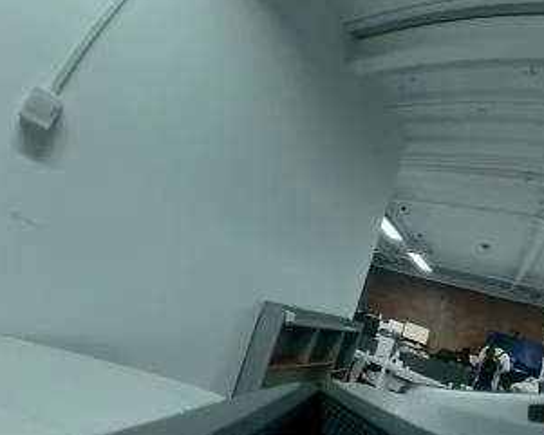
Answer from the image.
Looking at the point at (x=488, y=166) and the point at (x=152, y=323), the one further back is the point at (x=488, y=166).
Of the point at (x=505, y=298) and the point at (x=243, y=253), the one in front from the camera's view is the point at (x=243, y=253).
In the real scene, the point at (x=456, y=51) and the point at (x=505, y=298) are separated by 455.9 cm, point to point.
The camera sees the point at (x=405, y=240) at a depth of 380.2 cm.
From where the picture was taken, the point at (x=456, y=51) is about 99.8 cm away.
